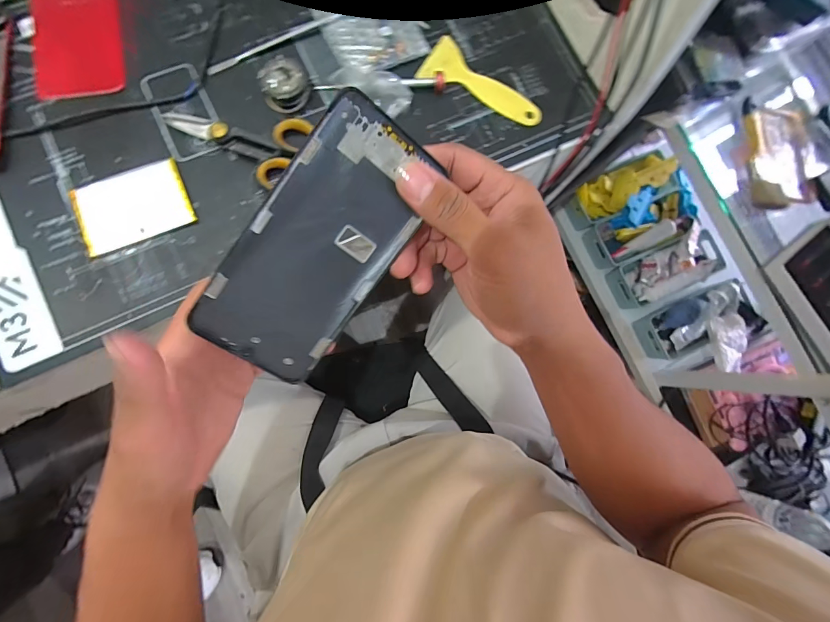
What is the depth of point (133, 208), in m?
0.319
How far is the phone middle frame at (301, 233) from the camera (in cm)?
20.4
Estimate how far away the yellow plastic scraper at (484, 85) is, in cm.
36.7
